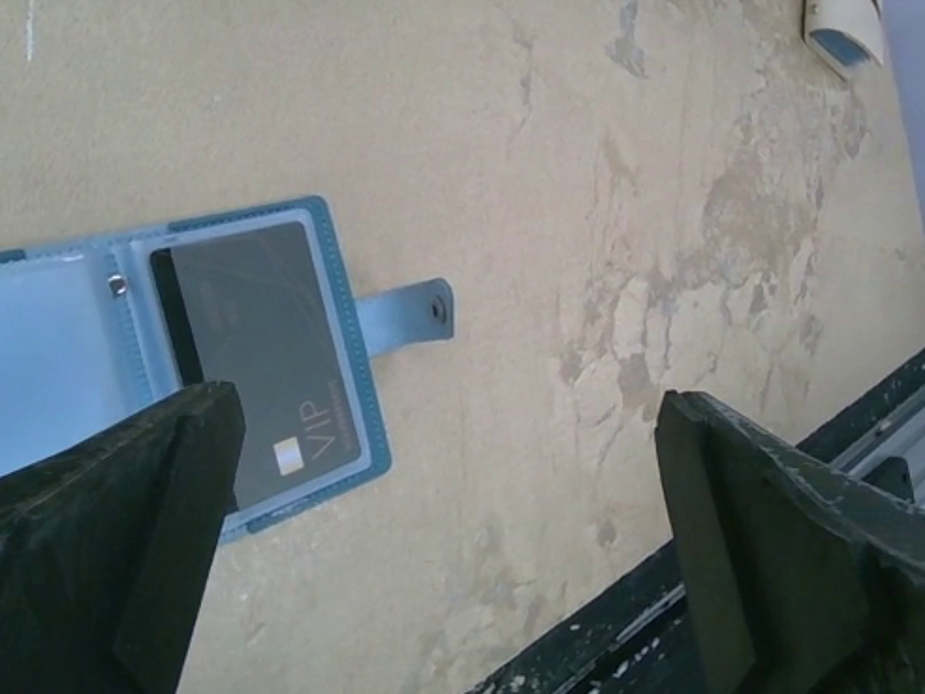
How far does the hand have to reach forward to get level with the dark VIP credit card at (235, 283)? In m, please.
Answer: 0.090 m
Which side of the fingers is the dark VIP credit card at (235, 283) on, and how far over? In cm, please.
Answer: 7.4 cm to the left
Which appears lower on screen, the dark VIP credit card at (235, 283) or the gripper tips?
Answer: the gripper tips
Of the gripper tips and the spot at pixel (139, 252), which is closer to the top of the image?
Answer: the spot at pixel (139, 252)
